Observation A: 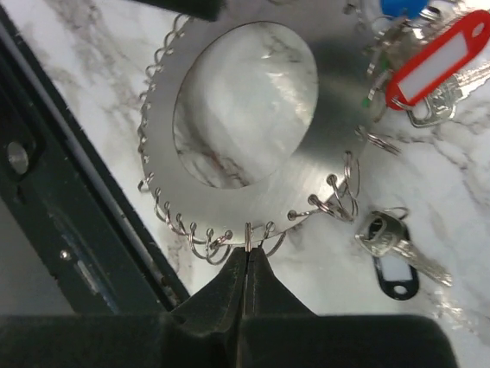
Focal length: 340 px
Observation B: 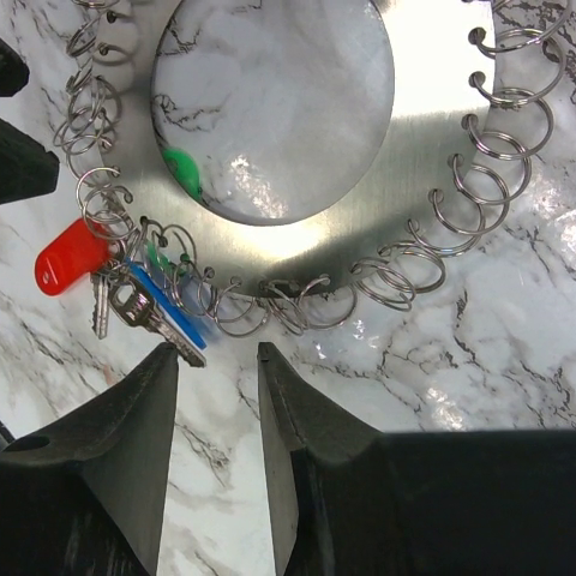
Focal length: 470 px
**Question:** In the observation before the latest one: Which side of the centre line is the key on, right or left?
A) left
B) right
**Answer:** B

